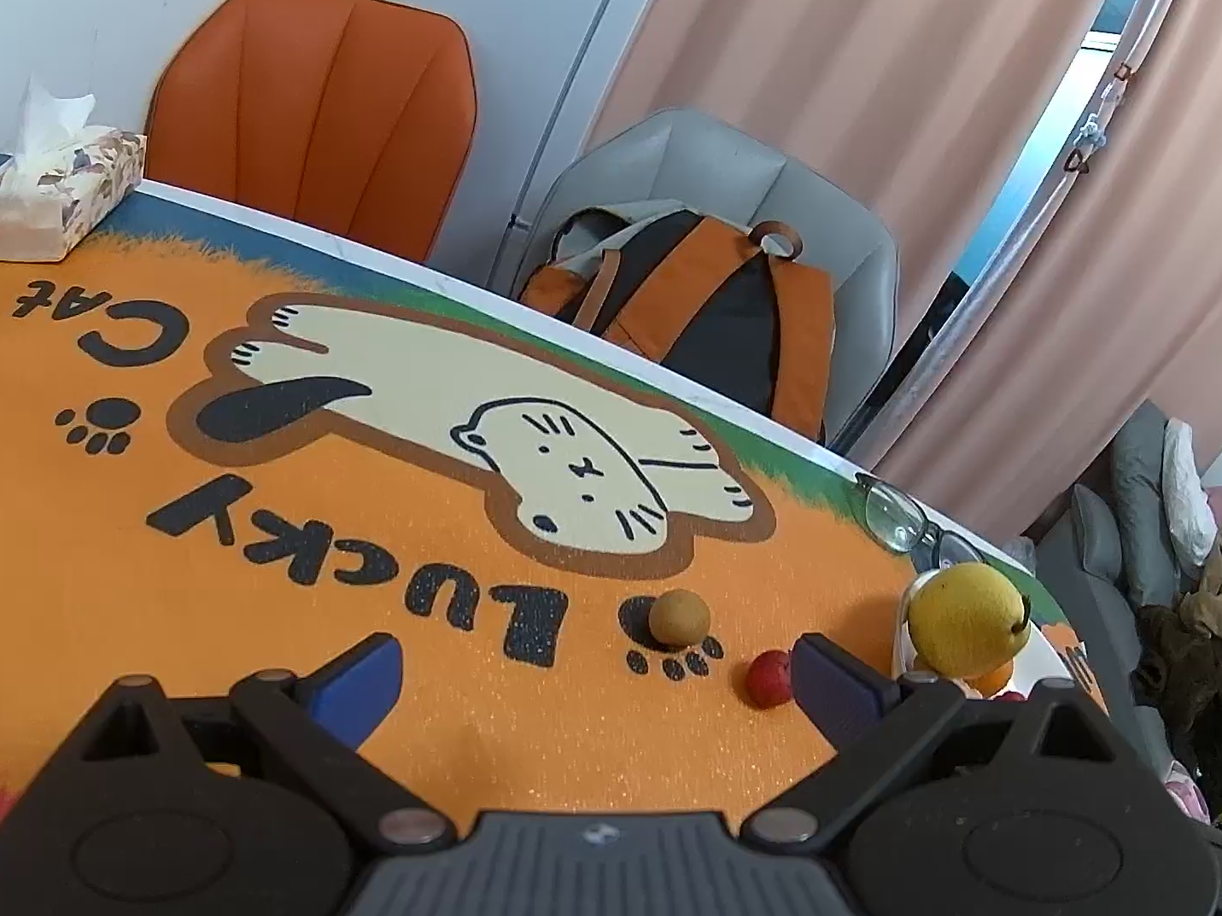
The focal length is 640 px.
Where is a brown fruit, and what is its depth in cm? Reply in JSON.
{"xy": [678, 618], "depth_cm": 27.0}
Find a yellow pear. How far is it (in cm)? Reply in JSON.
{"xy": [968, 621], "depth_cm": 26.5}
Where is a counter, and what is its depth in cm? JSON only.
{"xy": [178, 518], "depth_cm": 21.8}
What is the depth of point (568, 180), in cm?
71.1
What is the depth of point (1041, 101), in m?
1.023
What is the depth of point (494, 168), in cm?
91.0
